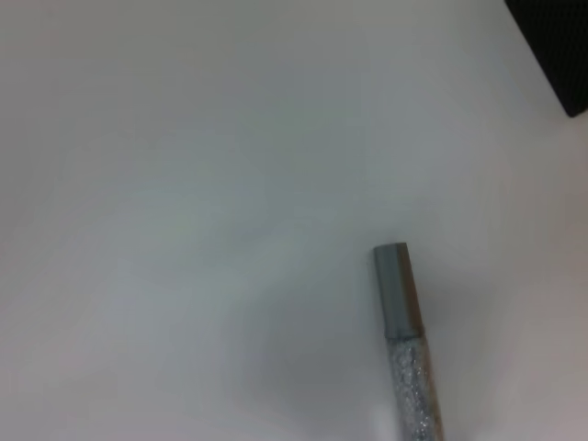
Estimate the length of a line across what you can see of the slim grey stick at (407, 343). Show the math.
Physical size ≈ 1.2 cm
Edge pixels: (388, 347), (426, 340)
Apparent size = √((426 − 388)² + (347 − 340)²) = 39 px
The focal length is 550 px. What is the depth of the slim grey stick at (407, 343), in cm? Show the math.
Distance from the camera = focal length × physical size ÷ apparent size = 550 × 1.2 ÷ 39 = 16.9 cm
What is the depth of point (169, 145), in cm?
20.3
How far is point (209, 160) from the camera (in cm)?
20.3
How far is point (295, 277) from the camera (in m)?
0.199
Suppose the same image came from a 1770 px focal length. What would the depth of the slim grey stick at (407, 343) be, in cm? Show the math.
Distance from the camera = focal length × physical size ÷ apparent size = 1770 × 1.2 ÷ 39 = 54.5 cm
